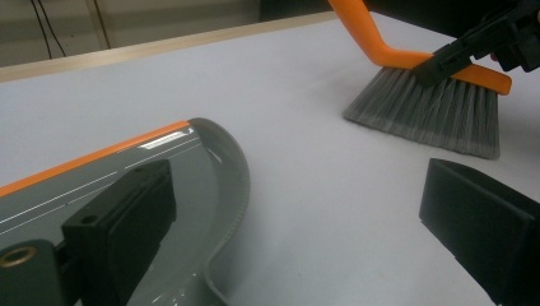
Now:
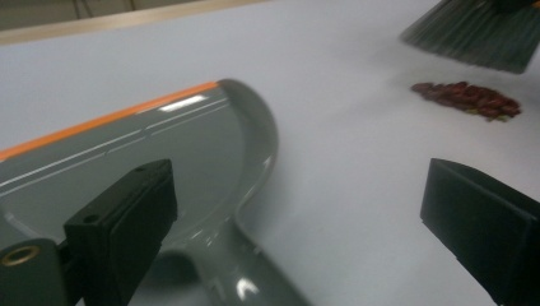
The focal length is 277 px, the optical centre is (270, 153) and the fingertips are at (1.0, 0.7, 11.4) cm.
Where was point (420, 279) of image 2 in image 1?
out of view
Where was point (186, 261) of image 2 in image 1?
out of view
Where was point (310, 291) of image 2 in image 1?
out of view
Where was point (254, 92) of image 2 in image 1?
[224, 131]
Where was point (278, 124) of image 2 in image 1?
[248, 163]
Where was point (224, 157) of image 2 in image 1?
[197, 200]
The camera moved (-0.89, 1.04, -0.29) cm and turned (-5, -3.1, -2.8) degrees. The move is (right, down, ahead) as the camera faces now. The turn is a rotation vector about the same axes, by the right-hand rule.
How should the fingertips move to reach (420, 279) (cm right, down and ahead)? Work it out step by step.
In image 1: out of view, so can't triangulate
Depth by eye ≈ 15.1 cm
Right of the camera ≈ 8.3 cm
Down from the camera ≈ 7.0 cm
From the fingertips = (right, down, depth) - fingertips = (8.3, 7.0, 15.1) - (1.0, 0.7, 11.4) = (7.3, 6.3, 3.7) cm
Would closing now pinch that exact spot? no
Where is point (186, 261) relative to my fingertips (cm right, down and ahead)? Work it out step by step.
In image 1: out of view, so can't triangulate
Depth by eye ≈ 14.6 cm
Right of the camera = (x - centre x) * depth / focal length = (186 - 270) * 14.6 / 277 = -4.4 cm
Down from the camera = (y - centre y) * depth / focal length = (261 - 153) * 14.6 / 277 = 5.7 cm
From the fingertips = (right, down, depth) - fingertips = (-4.4, 5.7, 14.6) - (1.0, 0.7, 11.4) = (-5.4, 5.0, 3.2) cm
Would closing now pinch that exact spot? no
